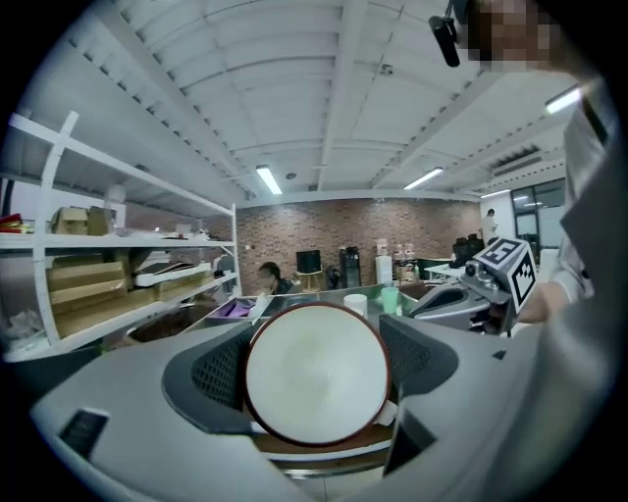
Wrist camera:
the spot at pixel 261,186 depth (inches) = 123.6
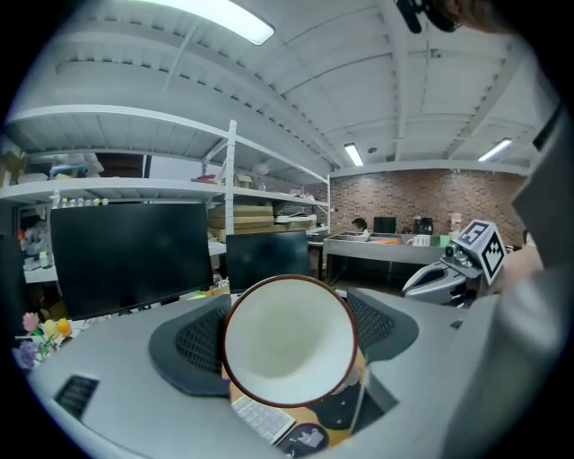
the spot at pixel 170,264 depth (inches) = 15.4
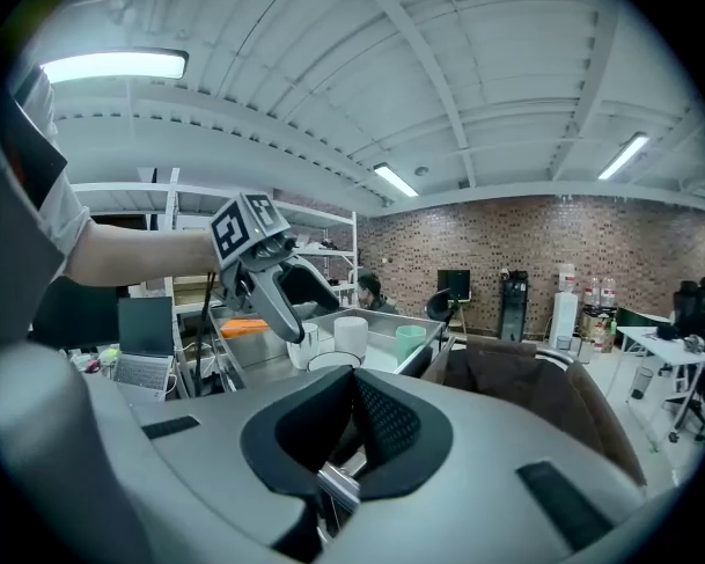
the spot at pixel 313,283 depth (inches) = 10.5
